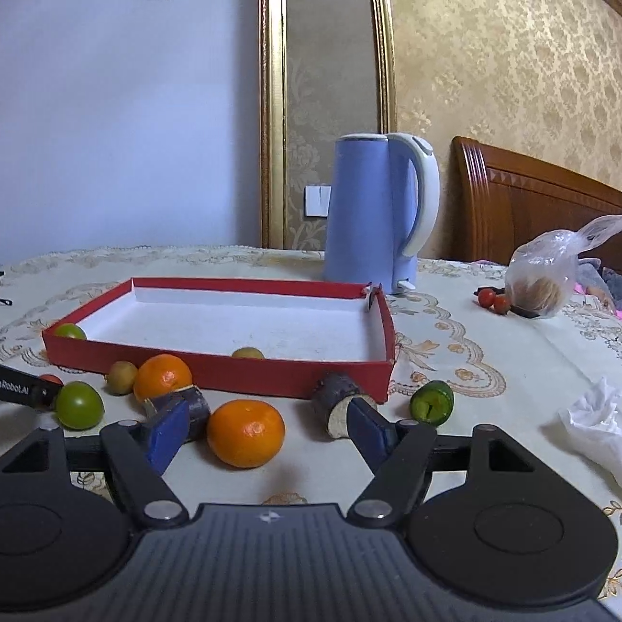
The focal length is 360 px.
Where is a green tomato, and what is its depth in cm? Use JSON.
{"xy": [80, 409], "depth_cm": 21.2}
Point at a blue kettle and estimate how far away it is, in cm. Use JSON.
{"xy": [377, 225], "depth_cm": 46.7}
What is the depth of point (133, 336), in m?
0.366
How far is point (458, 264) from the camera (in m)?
0.683
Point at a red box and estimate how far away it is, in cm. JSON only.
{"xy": [308, 327], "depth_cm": 38.0}
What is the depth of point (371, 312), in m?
0.403
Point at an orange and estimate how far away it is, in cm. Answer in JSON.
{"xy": [244, 430], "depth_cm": 18.8}
